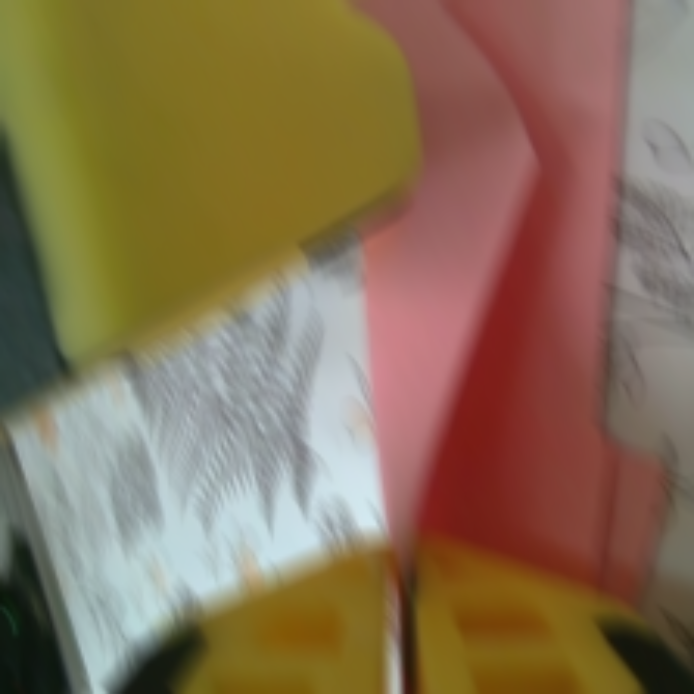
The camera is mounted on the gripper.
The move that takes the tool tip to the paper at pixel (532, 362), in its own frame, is 0.022 metres to the right, 0.031 metres up and 0.012 metres forward.
